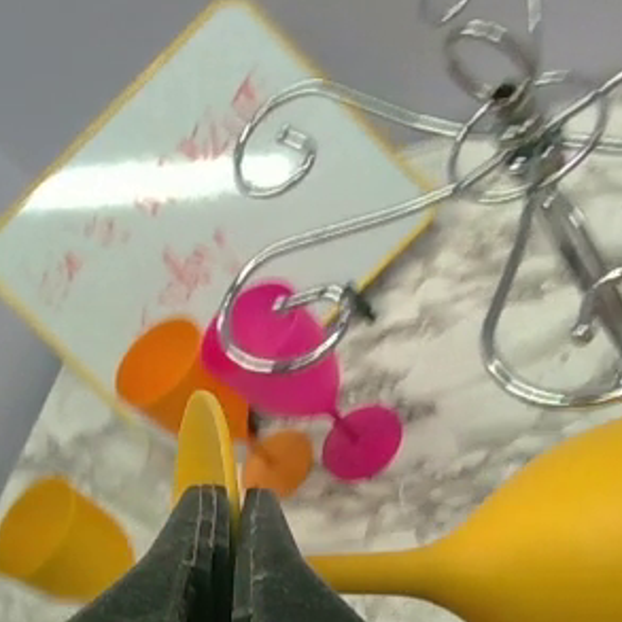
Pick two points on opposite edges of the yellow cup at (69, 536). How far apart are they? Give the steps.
Actual size: about 7.4 cm
Edges: (31, 587), (95, 503)
Apparent size = sqrt((95 - 31)^2 + (587 - 503)^2) = 106 px
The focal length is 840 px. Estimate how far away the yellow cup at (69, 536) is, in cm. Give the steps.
Distance = focal length * actual size / apparent size = 840 * 7.4 / 106 = 58.6 cm
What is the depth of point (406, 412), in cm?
68.6
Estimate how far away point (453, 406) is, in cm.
66.3
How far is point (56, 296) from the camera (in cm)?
77.4
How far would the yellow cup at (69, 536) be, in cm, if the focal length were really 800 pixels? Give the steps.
Distance = focal length * actual size / apparent size = 800 * 7.4 / 106 = 55.8 cm
